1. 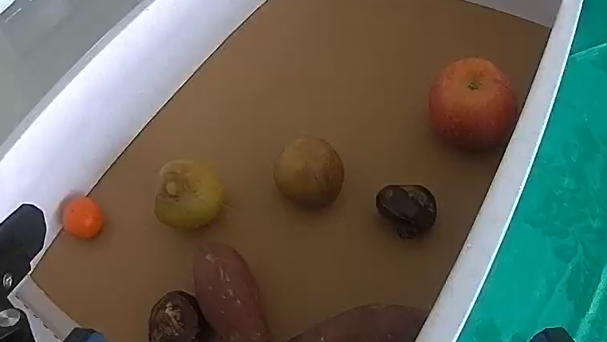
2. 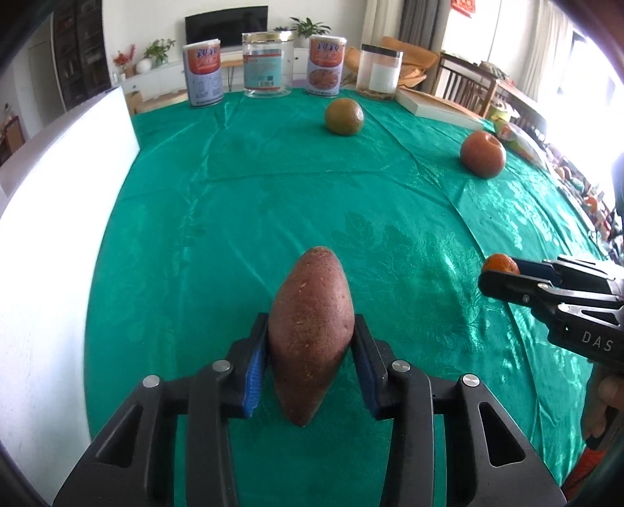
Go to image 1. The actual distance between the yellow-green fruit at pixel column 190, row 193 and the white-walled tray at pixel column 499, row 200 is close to 19.5 cm.
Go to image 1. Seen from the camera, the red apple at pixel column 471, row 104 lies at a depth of 32.1 cm.
